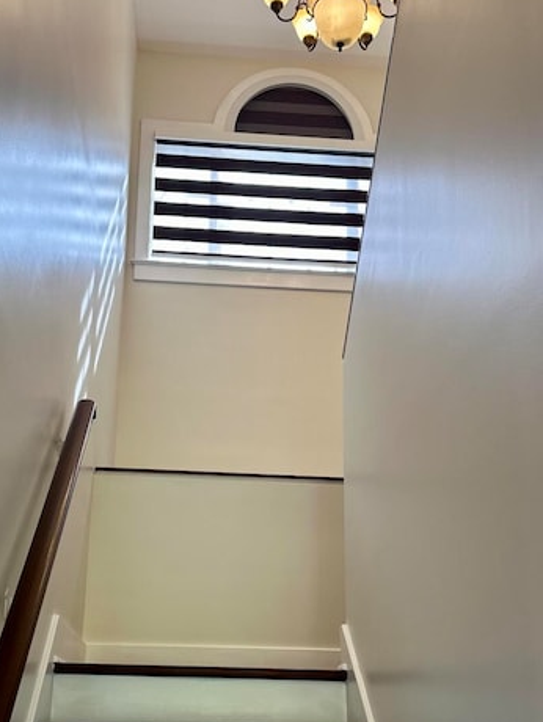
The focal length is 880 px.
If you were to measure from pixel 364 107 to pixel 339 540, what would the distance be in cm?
288

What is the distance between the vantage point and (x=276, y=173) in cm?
530

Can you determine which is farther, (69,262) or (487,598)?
(69,262)

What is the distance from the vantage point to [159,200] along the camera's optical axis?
512cm

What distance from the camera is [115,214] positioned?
13.5 feet

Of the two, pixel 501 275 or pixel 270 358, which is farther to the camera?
pixel 270 358

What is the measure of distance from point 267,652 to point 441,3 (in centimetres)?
245

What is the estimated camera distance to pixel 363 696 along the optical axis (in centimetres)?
238

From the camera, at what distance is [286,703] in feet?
8.39

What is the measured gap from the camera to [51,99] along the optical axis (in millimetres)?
2345

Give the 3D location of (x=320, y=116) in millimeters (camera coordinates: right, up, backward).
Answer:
(289, 1429, -5477)

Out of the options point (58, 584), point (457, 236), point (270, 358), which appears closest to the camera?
point (457, 236)

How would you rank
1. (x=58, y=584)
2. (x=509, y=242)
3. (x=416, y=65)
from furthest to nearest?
(x=58, y=584)
(x=416, y=65)
(x=509, y=242)

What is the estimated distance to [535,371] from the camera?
130cm

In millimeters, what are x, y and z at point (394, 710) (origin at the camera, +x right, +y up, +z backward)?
(301, -847, -2047)

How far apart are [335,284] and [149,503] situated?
1.88 metres

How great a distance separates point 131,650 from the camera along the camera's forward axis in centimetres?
339

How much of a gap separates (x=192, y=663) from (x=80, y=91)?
7.02 feet

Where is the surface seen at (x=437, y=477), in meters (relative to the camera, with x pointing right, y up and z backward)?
(0.34, -0.25, -1.82)

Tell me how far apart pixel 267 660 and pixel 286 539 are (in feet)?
1.71

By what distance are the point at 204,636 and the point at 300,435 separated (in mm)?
1475

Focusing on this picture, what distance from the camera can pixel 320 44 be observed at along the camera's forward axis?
544 cm

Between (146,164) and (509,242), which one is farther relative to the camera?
(146,164)
